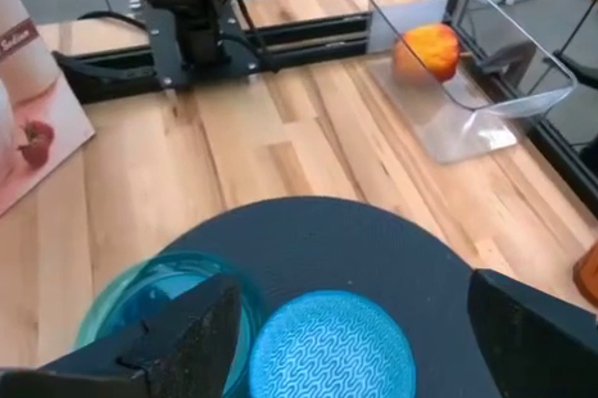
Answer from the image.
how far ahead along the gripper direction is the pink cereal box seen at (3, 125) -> Along the tool axis, the pink cereal box sits beyond the tool tip by 28.9 cm.
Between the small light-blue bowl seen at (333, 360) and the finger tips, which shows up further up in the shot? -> The finger tips are further up in the shot.
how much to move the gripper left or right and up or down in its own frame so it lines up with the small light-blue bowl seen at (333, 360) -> The sideways and vertical offset from the gripper's axis to the small light-blue bowl seen at (333, 360) is 0.2 cm to the left and 15.2 cm down.
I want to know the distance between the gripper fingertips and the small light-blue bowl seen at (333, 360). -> From the end effector fingertips to the small light-blue bowl seen at (333, 360) it is 21.3 cm.
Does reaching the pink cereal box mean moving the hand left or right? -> To center on the pink cereal box, the arm must translate left.
